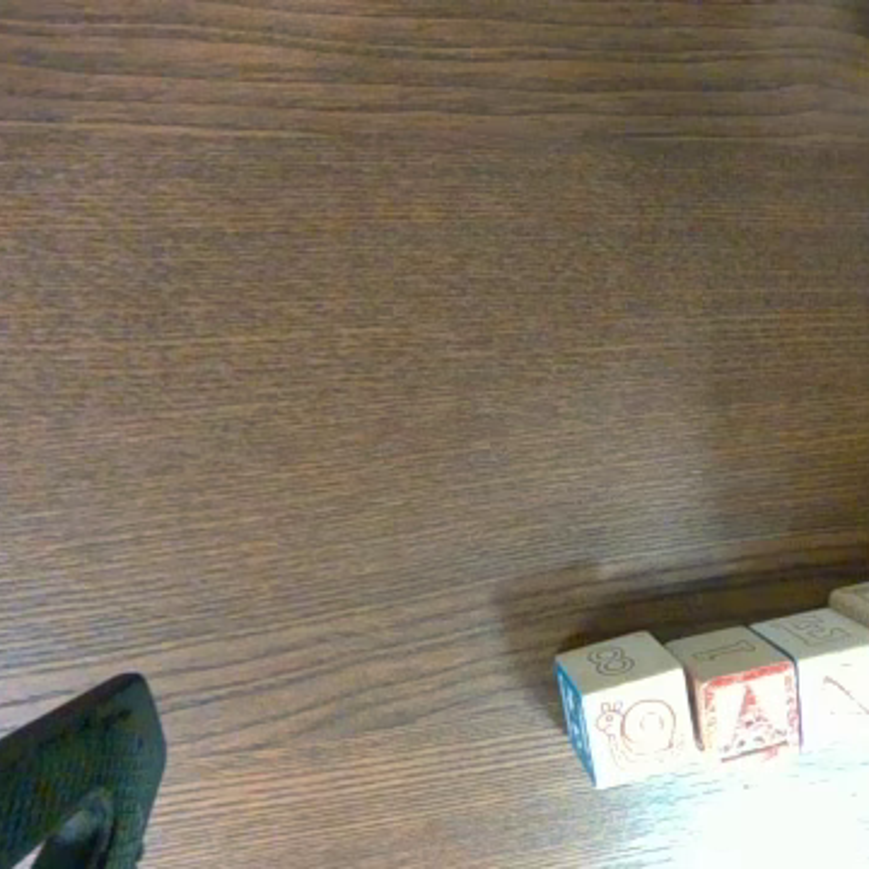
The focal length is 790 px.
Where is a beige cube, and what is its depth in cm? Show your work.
Location: (737, 667)
Opposite edges: (721, 630), (765, 758)
Size in pixels = √((765 - 721)² + (758 - 630)²) = 135 px
Actual size ≈ 3.9 cm
Depth = focal length × actual size / size in pixels = 790 × 3.9 / 135 = 22.8 cm
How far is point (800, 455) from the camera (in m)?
0.256
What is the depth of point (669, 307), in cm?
24.0
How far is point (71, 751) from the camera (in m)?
0.077
